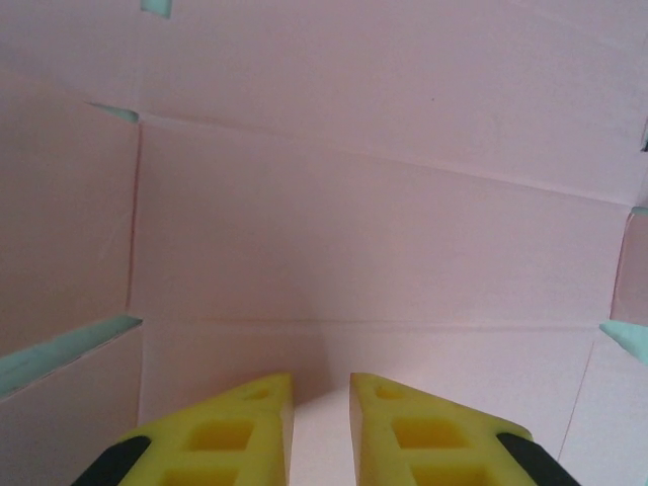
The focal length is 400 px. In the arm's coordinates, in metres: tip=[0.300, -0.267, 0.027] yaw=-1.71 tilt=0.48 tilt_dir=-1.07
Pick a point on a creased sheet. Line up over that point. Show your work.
Creased sheet: at (365, 223)
Where the gripper would land: (312, 383)
Offset right in the image ≈ 0.013 m
Offset up in the image ≈ 0.039 m
Image right, in the arm's axes = (cos(yaw), sin(yaw)) = (cos(-1.71), sin(-1.71)) = (-0.139, -0.990)
Image up, in the arm's axes = (-sin(yaw), cos(yaw)) = (0.990, -0.139)
Move = offset right × image right + offset up × image up = 0.013 × (-0.139, -0.990) + 0.039 × (0.990, -0.139) = (0.037, -0.018) m
New position = tip + move = (0.300, -0.267) + (0.037, -0.018) = (0.337, -0.285) m
Distance to move = √(0.037² + (-0.018)²) = 0.041 m
Lined up before the move (within 0.02 m)? 0.041 ≥ 0.02, so no
